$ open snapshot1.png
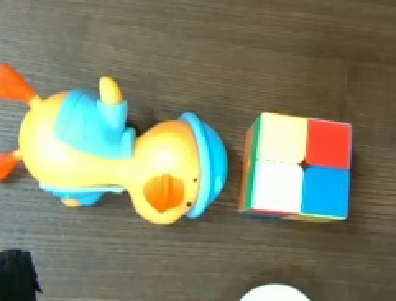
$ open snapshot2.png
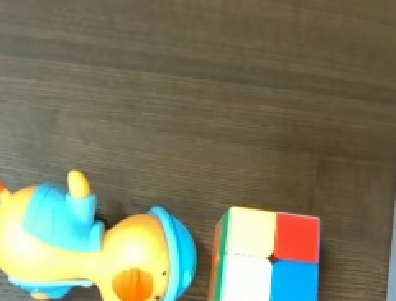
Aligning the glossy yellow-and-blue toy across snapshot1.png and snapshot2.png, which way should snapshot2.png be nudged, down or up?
up
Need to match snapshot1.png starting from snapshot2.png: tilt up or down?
down
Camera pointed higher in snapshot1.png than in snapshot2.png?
no
